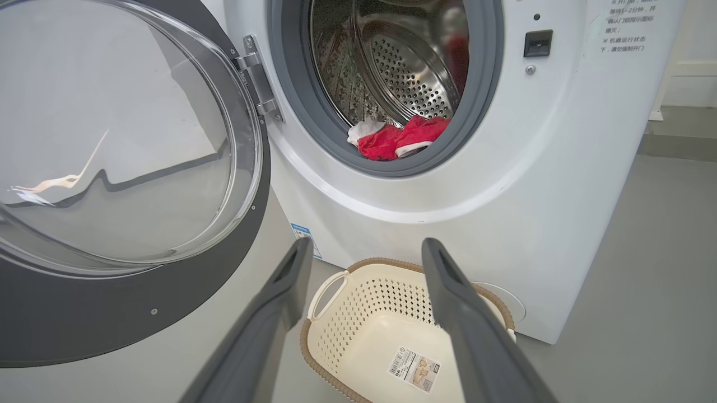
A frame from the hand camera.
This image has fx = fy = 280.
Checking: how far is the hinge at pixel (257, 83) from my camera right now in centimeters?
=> 46.6
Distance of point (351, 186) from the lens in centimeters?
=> 51.2
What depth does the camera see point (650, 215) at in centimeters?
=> 65.0
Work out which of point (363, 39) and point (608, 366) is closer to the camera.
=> point (608, 366)
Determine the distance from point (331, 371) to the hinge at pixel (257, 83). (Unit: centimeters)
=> 52.2
